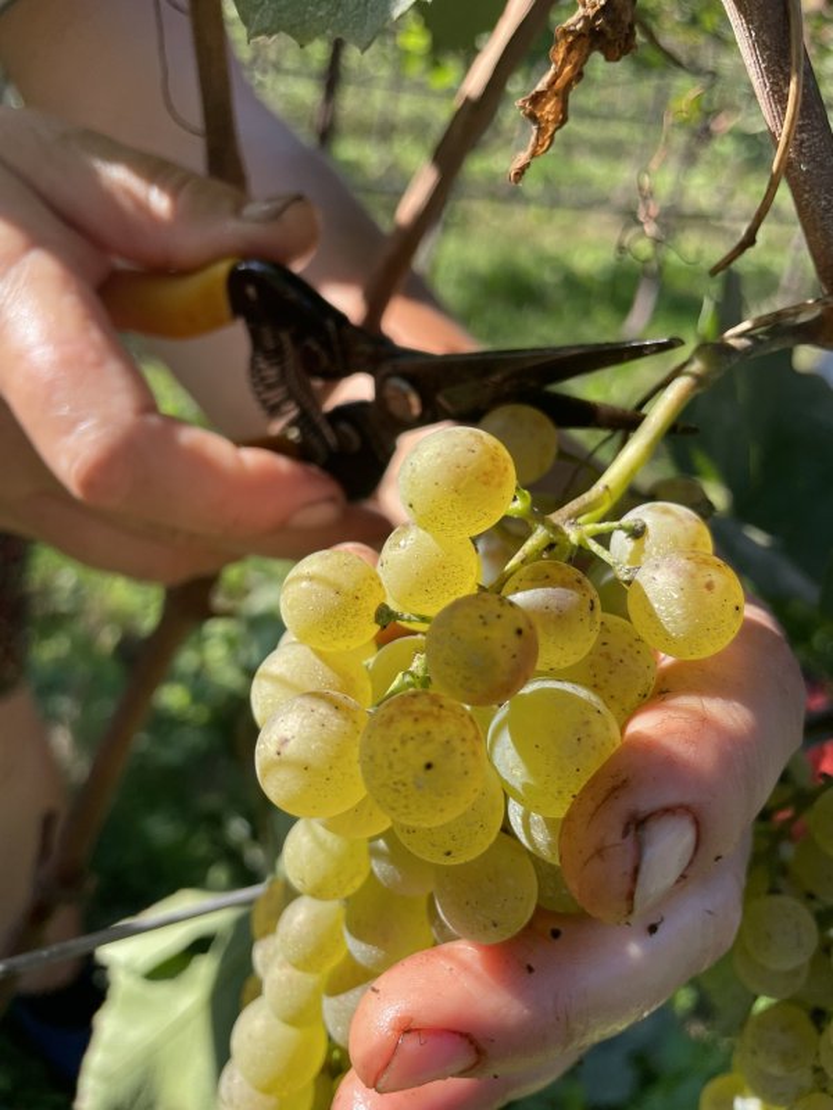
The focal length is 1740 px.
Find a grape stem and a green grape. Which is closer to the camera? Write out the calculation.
Grape stem: pixel (647, 436), depth: about 26.0 cm
Green grape: pixel (422, 758), depth: about 22.4 cm
Depths: 22.4 < 26.0
Answer: green grape
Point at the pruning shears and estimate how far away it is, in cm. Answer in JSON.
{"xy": [347, 350], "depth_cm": 34.4}
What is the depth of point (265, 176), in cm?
43.3
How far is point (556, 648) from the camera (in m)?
0.238
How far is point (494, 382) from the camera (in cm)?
31.6
